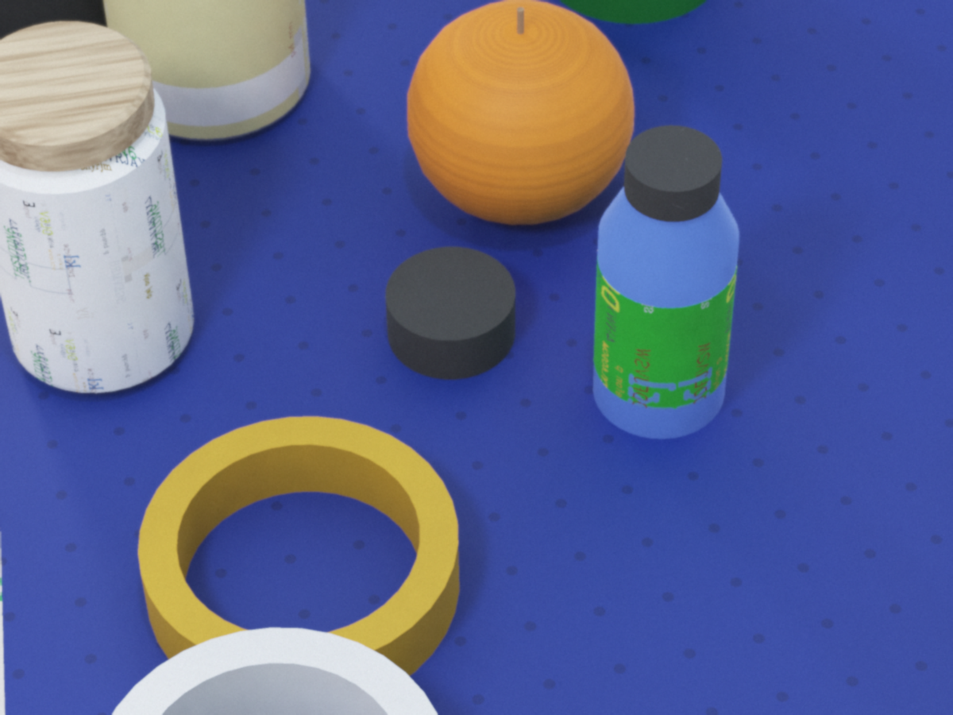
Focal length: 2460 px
Input: With the jar at (88, 210) as zero, what's the depth of the spot at pixel (370, 164)? Answer in cm. Just the number.
Output: 14.4
Input: What's the distance from my viewpoint to the bottle at (665, 287)? Answer in cm. Just the number.
Output: 77.1
Input: How far off is the bottle at (665, 287) from the cap at (450, 312)? Answer in cm. Just the number.
Output: 9.5
Input: At what distance from the camera does the spot at pixel (671, 418) appear? Answer in cm. Just the number.
Output: 81.7
Input: How far away from the viewer does the cap at (450, 312) sit? Answer in cm. Just the number.
Output: 83.7
Input: distance camera the spot at pixel (182, 490)
Answer in cm. Just the number.
Output: 78.1
Input: The spot at pixel (571, 92) — depth? Answer in cm. Just the number.
Output: 84.3
